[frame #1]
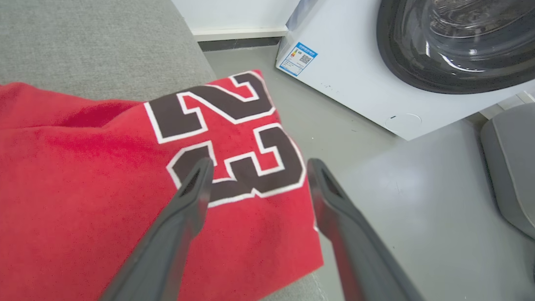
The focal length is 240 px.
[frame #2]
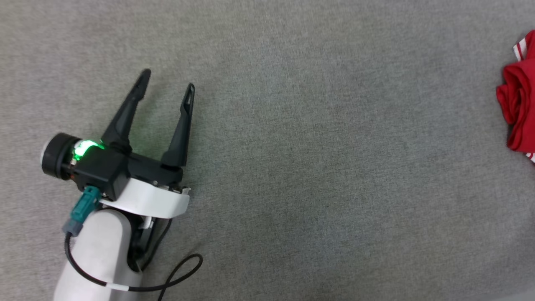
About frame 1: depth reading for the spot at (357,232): 0.07 meters
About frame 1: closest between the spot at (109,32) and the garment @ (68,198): the garment @ (68,198)
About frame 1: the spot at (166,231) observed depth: 0.07 meters
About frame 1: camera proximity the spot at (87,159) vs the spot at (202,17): the spot at (87,159)
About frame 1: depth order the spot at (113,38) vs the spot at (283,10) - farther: the spot at (283,10)
